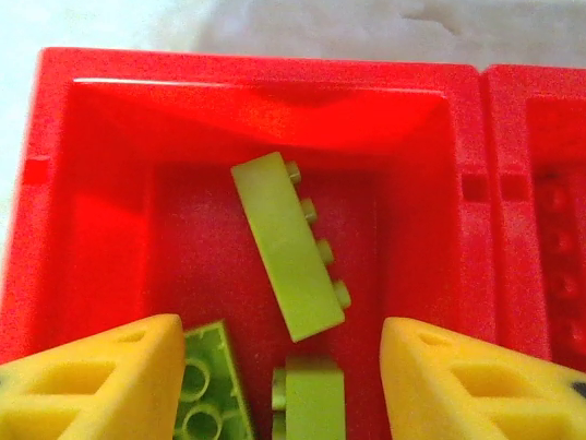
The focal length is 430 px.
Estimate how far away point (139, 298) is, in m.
0.171
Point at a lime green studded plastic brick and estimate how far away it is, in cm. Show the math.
Pixel: (297, 260)
Endpoints: (260, 158), (324, 328)
Apparent size = sqrt((324 - 260)^2 + (328 - 158)^2) = 182 px
Actual size: about 6.3 cm
Depth = focal length * actual size / apparent size = 430 * 6.3 / 182 = 14.9 cm
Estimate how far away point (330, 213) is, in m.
0.183
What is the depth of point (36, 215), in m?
0.106
